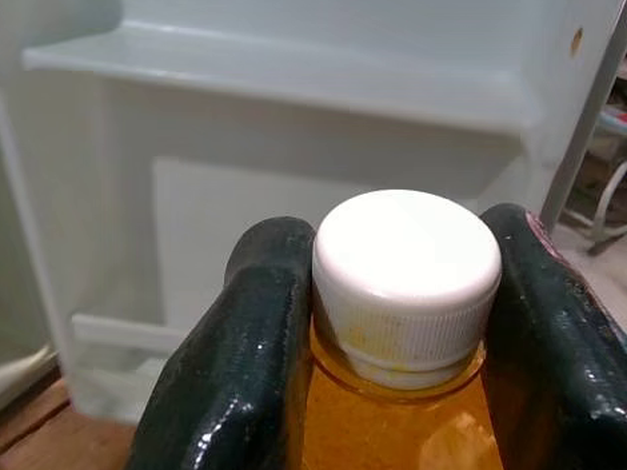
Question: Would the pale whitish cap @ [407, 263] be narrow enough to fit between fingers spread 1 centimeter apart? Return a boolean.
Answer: False

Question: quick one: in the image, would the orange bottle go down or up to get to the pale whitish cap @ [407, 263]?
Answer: Up.

